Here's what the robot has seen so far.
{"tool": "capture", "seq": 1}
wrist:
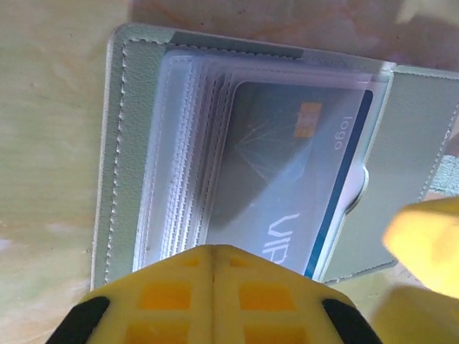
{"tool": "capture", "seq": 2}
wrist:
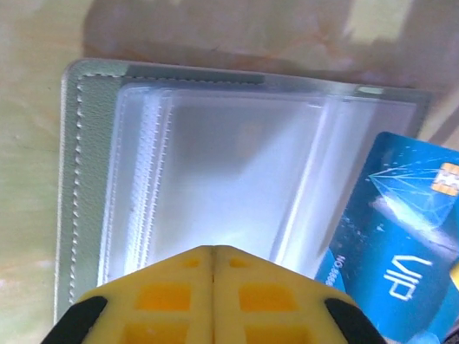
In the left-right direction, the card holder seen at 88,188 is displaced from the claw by 0.03 m to the left.
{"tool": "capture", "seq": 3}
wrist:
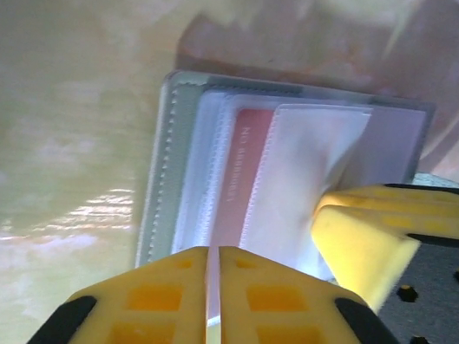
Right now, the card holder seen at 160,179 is 0.03 m from the gripper tips.
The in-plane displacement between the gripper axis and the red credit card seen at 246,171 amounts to 0.01 m to the right and 0.00 m up.
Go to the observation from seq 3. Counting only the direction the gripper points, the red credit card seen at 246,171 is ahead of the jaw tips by 0.03 m.
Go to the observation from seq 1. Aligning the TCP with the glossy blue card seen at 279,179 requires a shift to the right.
